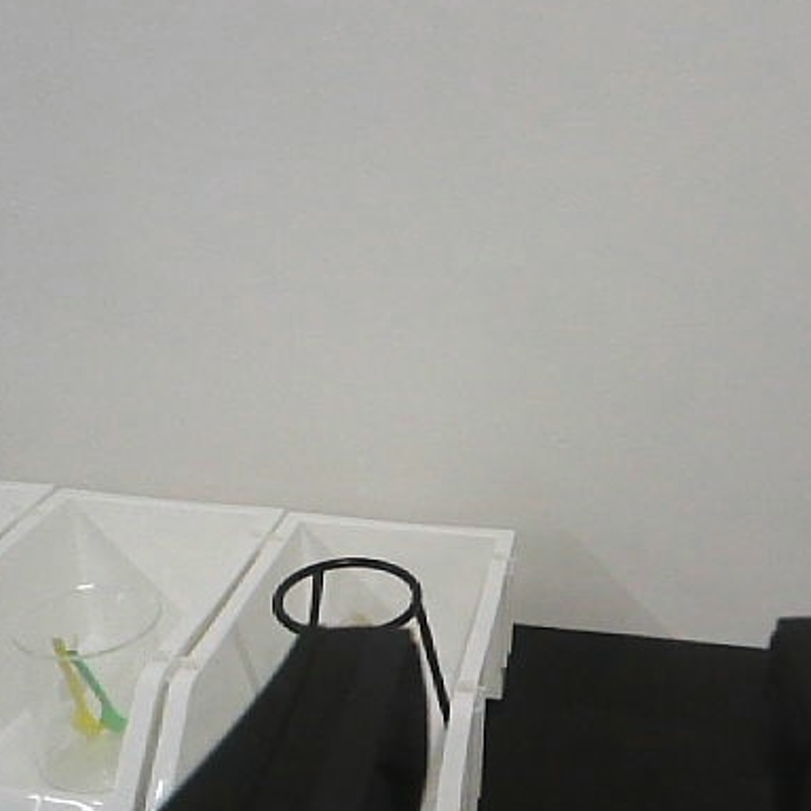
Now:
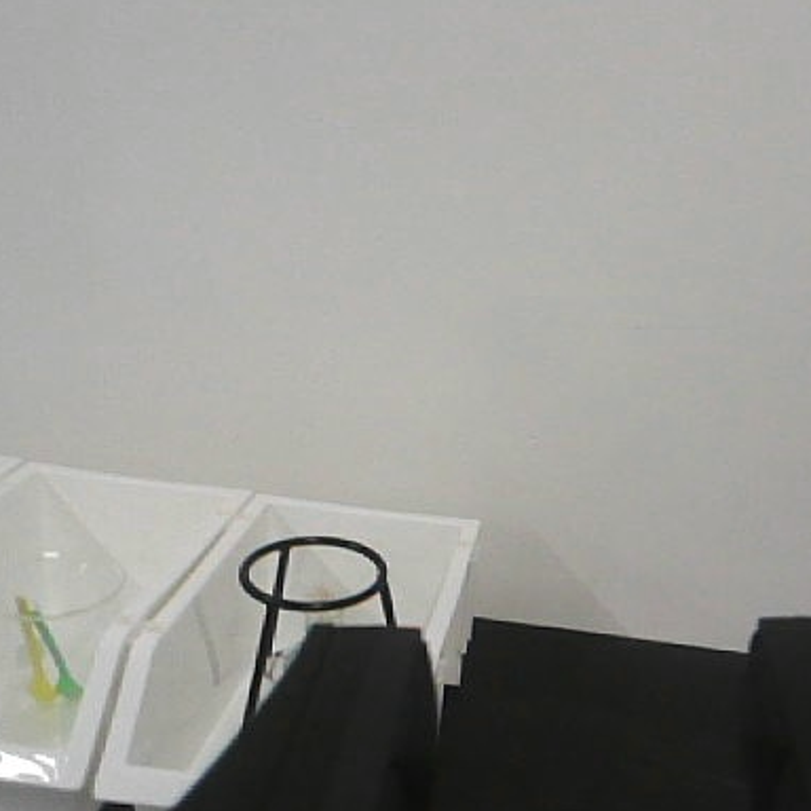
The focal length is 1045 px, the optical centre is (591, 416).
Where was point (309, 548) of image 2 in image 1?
[342, 570]
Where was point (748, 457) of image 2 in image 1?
[786, 455]
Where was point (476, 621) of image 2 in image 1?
[516, 630]
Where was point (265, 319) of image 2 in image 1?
[288, 338]
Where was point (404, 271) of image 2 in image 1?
[426, 282]
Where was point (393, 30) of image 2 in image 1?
[402, 37]
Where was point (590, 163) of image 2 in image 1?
[610, 163]
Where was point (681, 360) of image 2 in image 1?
[712, 359]
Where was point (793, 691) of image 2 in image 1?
on the gripper
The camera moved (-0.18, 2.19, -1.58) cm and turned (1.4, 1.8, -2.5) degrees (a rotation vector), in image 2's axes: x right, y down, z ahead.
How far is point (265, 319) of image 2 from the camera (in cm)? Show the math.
Match in image 1: (288, 338)
Lens distortion: small
With the camera's turn undone = (288, 338) rotated by (-1.4, -1.8, 2.5) degrees = (256, 349)
Disparity in y = 349 - 319 = 30 px
Pixels from centre = 349 - 416 = -67 px
Depth = (focal length * move down - pixels from centre * move ahead) / disparity = (1045 * 2.19 - (-67) * (-1.58)) / 30 = (2288.55 - 105.86) / 30 = 2182.69 / 30 = 72.8 cm
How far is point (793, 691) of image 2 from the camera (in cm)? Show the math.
Match in image 1: it moves with the camera, so can't triangulate
Estimated depth ~ 10.0 cm
